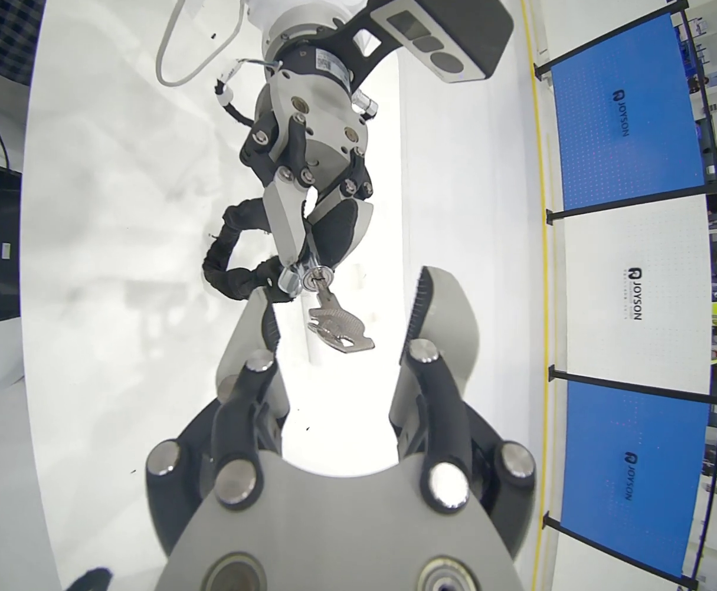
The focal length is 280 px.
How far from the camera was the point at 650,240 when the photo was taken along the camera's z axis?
7.069 ft

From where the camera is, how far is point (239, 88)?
16.26 inches

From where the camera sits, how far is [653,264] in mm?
2154

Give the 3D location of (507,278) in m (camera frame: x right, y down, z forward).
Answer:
(1.134, -0.132, 2.140)

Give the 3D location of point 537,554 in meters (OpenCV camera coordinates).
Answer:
(1.795, 2.592, 2.649)

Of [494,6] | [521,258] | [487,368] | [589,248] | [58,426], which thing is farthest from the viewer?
[589,248]

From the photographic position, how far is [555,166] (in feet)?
8.422

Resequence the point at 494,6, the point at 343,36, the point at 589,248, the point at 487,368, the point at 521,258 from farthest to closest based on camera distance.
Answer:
the point at 589,248, the point at 521,258, the point at 487,368, the point at 343,36, the point at 494,6

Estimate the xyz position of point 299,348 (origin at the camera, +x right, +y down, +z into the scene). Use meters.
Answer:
(-0.106, 0.092, 0.493)

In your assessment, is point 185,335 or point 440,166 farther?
point 440,166

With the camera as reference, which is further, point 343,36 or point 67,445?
point 67,445

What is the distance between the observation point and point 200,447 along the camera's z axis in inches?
2.80

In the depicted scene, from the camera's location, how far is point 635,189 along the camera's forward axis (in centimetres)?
216.5

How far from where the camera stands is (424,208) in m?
1.552

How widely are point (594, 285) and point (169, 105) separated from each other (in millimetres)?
3229

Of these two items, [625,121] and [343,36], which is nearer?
[343,36]

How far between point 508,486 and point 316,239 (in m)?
0.153

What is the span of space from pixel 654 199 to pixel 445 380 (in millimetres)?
3184

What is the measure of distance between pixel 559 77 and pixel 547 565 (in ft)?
16.081

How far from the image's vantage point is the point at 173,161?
1.204ft

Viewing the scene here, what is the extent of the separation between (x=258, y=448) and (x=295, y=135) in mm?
163

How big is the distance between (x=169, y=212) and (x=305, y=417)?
39.3 cm

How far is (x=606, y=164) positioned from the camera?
2304mm
